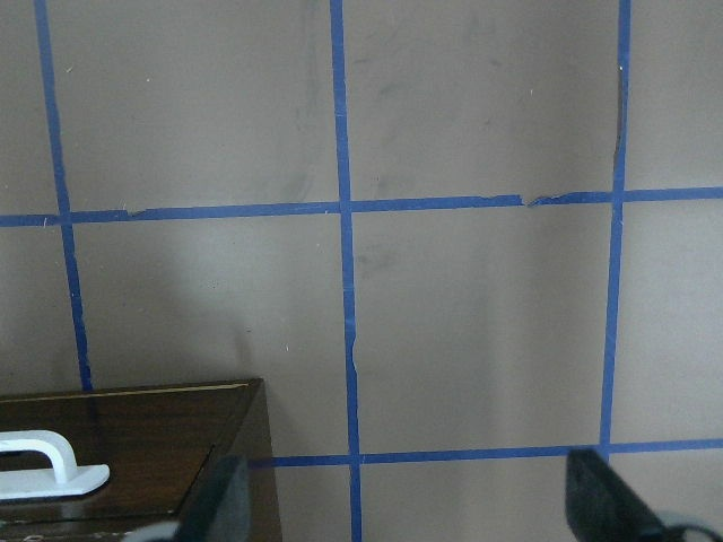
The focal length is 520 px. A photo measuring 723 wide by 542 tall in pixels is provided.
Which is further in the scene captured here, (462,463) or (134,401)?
(462,463)

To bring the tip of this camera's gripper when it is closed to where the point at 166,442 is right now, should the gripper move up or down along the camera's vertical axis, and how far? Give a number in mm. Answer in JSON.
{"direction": "down", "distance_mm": 65}

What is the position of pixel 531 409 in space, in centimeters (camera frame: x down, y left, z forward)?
(12.8, -15.8, 49.3)

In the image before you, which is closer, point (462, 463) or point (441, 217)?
point (441, 217)

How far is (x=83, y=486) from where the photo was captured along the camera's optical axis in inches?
12.73

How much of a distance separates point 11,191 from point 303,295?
0.872ft

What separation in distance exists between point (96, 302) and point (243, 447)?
0.646ft

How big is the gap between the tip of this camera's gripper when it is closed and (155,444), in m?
0.281

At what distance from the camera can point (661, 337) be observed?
481 millimetres

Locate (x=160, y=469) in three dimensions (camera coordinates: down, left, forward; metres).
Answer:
(0.130, 0.134, 0.347)

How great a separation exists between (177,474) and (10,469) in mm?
120

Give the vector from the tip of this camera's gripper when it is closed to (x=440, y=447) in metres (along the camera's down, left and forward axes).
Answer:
(0.108, -0.061, 0.338)

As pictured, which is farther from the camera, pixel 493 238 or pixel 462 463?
pixel 462 463

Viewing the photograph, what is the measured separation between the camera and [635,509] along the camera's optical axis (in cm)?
11.2

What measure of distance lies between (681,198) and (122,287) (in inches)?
19.65

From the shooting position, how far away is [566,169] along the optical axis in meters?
0.452

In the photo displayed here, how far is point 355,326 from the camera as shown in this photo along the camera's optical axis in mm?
476

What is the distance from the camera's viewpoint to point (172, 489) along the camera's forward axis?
326mm

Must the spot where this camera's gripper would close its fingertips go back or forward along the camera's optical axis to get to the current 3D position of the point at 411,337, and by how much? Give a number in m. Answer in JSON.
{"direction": "forward", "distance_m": 0.318}

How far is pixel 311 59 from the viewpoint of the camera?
43.3cm

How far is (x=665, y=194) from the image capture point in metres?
0.457

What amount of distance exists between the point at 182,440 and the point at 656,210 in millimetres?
435

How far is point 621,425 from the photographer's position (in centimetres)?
49.7

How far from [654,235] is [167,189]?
16.85 inches

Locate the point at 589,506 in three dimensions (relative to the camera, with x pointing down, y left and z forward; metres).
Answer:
(0.058, -0.056, 0.129)
